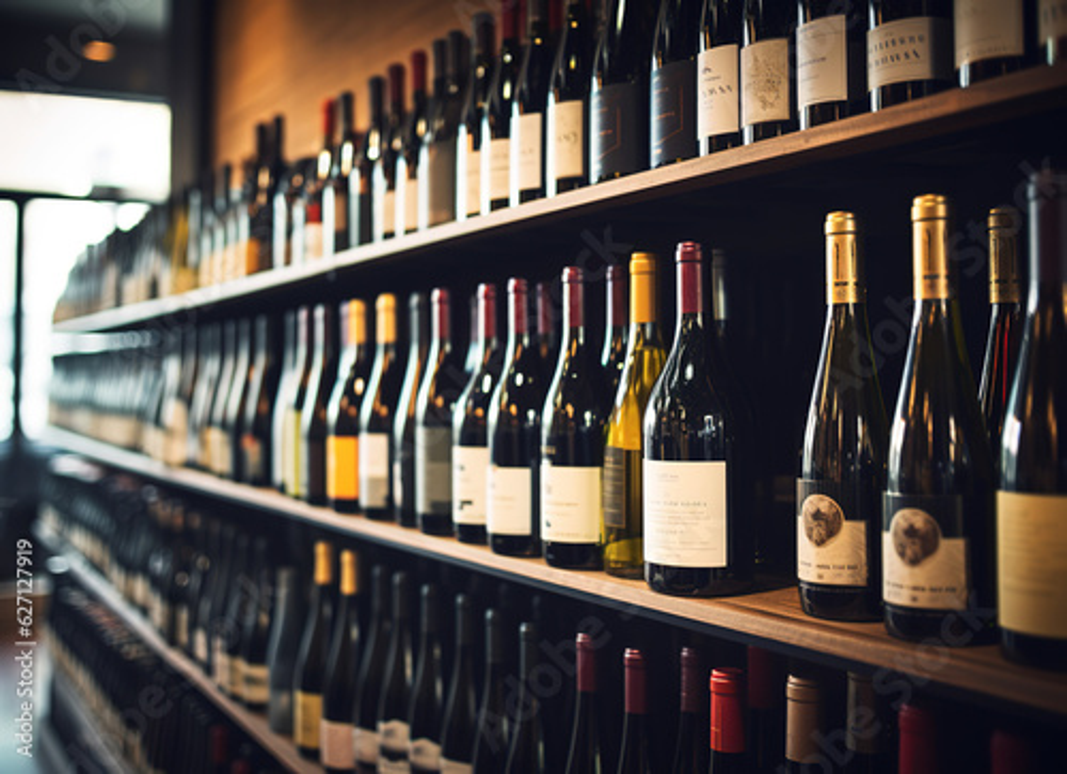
Query: Find the true width of the wine bottle at pixel (937, 463).
A. 7.1 centimeters
B. 10.4 centimeters
Result: A.
Query: the red wine bottle at pixel (694, 463), width
A. 14.3 centimeters
B. 42.9 centimeters
C. 8.2 centimeters
D. 24.7 centimeters
Result: C.
Query: Find the true width of the white bottle label at pixel (686, 514).
A. 5.4 centimeters
B. 13.3 centimeters
C. 8.4 centimeters
D. 21.1 centimeters
Result: C.
Query: To grasp the bottle label at pixel (925, 553), what opening width is needed?
A. 8.1 centimeters
B. 4.0 centimeters
Result: A.
Query: Tell me which of the white bottle label at pixel (686, 514) and the bottle label at pixel (925, 553) sits nearer to the lens.
A. the white bottle label
B. the bottle label
Result: B.
Query: Sanity check: how long is the red wine bottle at pixel (694, 463) really?
A. 56.9 centimeters
B. 29.7 centimeters
C. 8.1 centimeters
D. 15.5 centimeters
Result: B.
Query: Next: overall length of the wine bottle at pixel (937, 463).
A. 15.2 centimeters
B. 32.1 centimeters
Result: B.
